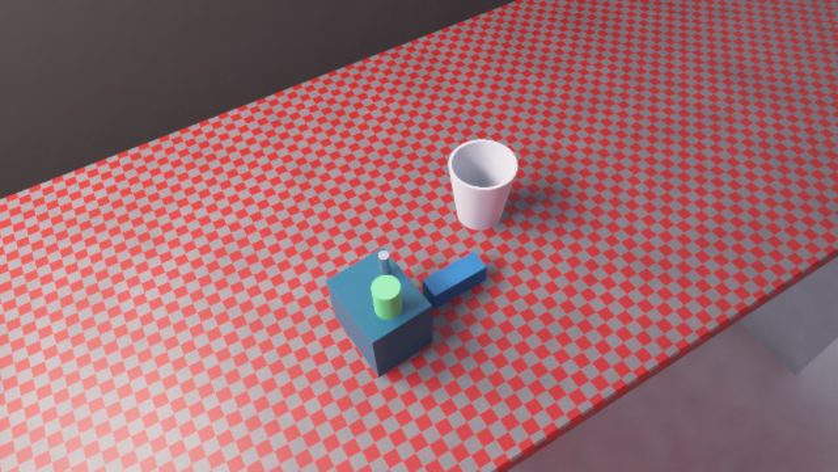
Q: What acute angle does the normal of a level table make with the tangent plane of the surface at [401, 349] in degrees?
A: 0 degrees
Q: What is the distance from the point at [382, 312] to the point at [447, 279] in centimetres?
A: 11 cm
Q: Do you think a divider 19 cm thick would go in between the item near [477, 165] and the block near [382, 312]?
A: no
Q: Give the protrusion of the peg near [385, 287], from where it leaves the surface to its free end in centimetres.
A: 4 cm
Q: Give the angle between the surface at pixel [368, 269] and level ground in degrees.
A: 0 degrees
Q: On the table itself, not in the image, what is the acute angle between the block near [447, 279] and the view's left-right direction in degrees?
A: 33 degrees
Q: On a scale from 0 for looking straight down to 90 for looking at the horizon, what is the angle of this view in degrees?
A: 37 degrees
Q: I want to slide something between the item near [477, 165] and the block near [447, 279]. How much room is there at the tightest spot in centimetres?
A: 5 cm
